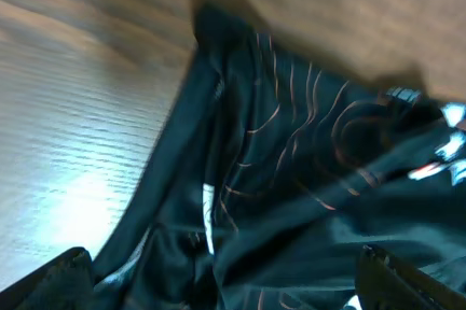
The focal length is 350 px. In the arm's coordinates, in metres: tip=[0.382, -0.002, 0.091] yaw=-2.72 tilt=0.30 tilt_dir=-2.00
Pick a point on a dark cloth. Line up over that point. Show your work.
Dark cloth: pixel (304, 144)
Going straight down, the gripper lands at: (182, 158)
Gap right in the picture ≈ 0.061 m
Gap up in the picture ≈ 0.009 m
Picture right, in the arm's axes = (cos(yaw), sin(yaw)) = (cos(-2.72), sin(-2.72)) = (-0.912, -0.409)
Picture up, in the arm's axes = (-sin(yaw), cos(yaw)) = (0.409, -0.912)
Move = gap right × picture right + gap up × picture up = 0.061 × (-0.912, -0.409) + 0.009 × (0.409, -0.912) = (-0.052, -0.033) m
New position = tip + move = (0.382, -0.002) + (-0.052, -0.033) = (0.330, -0.035) m
Length of the move = √((-0.052)² + (-0.033)²) = 0.062 m
Lined up to begin with (within 0.02 m)? 0.062 ≥ 0.02, so no
